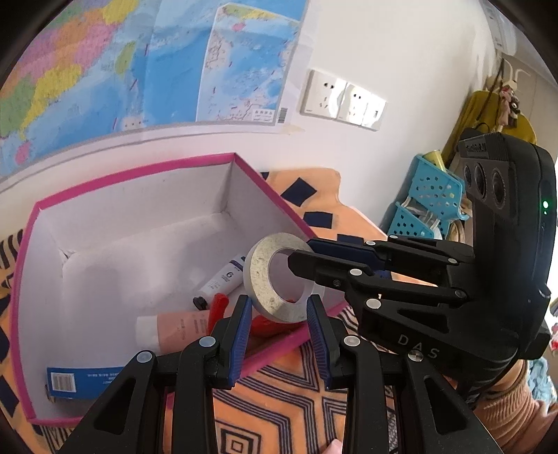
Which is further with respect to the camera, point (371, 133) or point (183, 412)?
point (371, 133)

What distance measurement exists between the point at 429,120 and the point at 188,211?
2.657 feet

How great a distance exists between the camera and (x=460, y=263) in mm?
101

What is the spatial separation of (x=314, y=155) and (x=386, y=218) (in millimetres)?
578

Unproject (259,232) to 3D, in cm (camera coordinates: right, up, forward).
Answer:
(-2.6, 1.7, 27.6)

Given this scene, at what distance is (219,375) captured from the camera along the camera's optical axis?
65 millimetres

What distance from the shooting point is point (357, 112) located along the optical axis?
36.9 cm

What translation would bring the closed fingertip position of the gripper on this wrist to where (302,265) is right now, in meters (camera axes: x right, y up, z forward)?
(0.015, 0.022, 0.006)

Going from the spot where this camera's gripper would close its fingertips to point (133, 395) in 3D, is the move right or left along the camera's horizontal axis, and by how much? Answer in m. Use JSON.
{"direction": "left", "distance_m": 0.046}

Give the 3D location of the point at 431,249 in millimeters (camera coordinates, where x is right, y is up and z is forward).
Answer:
(106, -2, 123)

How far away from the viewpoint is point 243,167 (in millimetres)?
264

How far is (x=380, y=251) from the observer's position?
0.448 ft

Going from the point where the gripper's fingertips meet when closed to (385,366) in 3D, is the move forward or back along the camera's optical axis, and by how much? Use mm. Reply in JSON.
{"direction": "back", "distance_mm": 67}

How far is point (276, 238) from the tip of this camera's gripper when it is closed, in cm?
4.1

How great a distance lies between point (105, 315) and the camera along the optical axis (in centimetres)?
17.7

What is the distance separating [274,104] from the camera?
0.287 m

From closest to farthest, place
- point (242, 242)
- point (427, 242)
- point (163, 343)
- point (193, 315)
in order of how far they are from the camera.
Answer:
1. point (427, 242)
2. point (163, 343)
3. point (193, 315)
4. point (242, 242)

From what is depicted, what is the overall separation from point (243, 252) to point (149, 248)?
0.134 metres

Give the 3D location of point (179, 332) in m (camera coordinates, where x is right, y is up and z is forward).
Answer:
(-0.093, -0.079, 0.171)

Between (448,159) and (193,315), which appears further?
(448,159)

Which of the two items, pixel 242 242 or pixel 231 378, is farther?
pixel 242 242

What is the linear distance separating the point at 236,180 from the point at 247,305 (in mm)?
219

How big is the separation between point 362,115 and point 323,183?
7.23 inches

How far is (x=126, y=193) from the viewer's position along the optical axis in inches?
8.38

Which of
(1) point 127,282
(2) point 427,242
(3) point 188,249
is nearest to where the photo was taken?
(2) point 427,242

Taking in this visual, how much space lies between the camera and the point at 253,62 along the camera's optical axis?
0.218m

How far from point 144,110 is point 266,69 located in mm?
181
